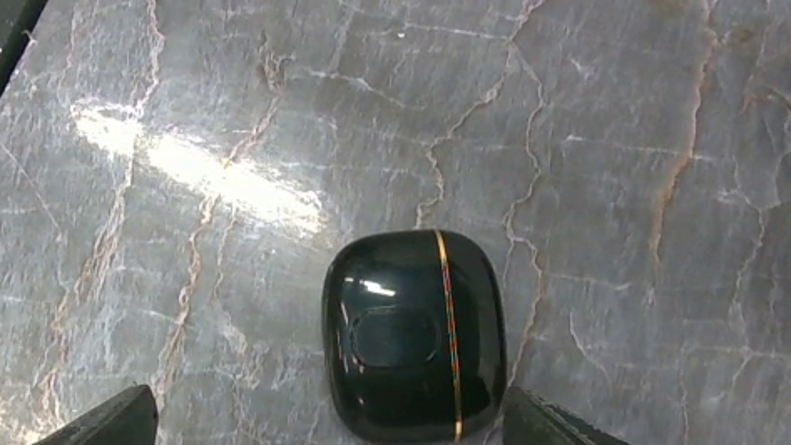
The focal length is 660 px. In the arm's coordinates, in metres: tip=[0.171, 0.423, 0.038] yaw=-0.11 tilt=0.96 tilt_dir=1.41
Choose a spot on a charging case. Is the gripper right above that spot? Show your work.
Charging case: pixel (412, 337)
Spot straight below the gripper: (321, 407)
Gap right in the picture ≈ 0.020 m
Gap up in the picture ≈ 0.017 m
Picture right, in the arm's axes = (cos(yaw), sin(yaw)) = (cos(-0.11), sin(-0.11)) = (0.994, -0.110)
Picture up, in the arm's axes = (-sin(yaw), cos(yaw)) = (0.110, 0.994)
Move = gap right · picture right + gap up · picture up = 0.020 · (0.994, -0.110) + 0.017 · (0.110, 0.994) = (0.022, 0.015) m
New position = tip + move = (0.171, 0.423) + (0.022, 0.015) = (0.193, 0.438) m
Distance to move = √(0.022² + 0.015²) = 0.027 m
Lined up (within 0.02 m)? 0.027 ≥ 0.02, so no
